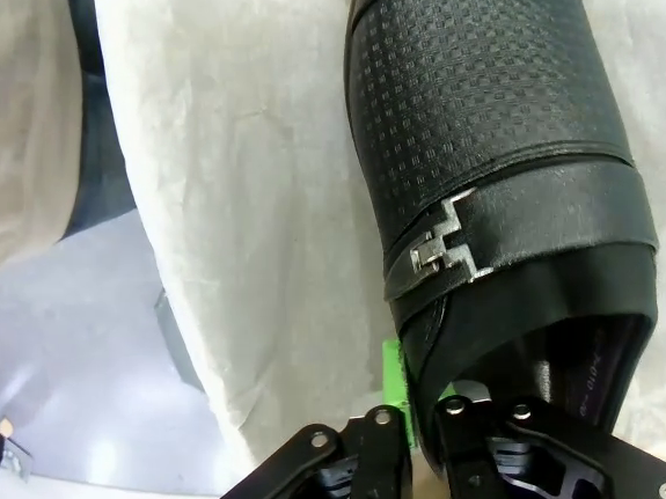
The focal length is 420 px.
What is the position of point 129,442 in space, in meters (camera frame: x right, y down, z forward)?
(-0.884, 0.824, 1.528)

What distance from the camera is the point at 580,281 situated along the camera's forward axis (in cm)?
8.9

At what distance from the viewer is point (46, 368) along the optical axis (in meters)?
1.393

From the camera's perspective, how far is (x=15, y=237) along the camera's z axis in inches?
11.27

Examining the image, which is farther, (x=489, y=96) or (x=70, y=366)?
(x=70, y=366)

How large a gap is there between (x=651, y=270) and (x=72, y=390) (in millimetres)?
1865

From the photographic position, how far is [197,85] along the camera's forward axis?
0.382 ft

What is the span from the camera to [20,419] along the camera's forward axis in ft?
5.014

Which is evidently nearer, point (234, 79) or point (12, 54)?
point (234, 79)

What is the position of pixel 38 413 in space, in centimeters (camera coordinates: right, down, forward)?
(-137.1, 74.9, 150.1)

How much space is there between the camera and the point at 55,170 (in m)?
0.301

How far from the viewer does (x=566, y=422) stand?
92 mm

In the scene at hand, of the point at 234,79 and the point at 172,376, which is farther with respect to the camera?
the point at 172,376

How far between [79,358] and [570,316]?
168.5 cm

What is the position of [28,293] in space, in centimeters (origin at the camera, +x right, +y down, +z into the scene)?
(-113.7, 15.7, 127.1)

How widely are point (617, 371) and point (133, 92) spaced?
0.161 m

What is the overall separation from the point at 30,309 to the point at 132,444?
2.325ft

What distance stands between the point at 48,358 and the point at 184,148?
1737mm

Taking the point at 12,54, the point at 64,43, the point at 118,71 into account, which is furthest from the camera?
the point at 64,43

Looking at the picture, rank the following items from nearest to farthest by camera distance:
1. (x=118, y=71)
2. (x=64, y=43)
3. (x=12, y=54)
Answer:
(x=118, y=71) → (x=12, y=54) → (x=64, y=43)

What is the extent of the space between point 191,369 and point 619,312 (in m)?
0.874

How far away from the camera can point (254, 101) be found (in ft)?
0.466

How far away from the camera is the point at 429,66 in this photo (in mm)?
112
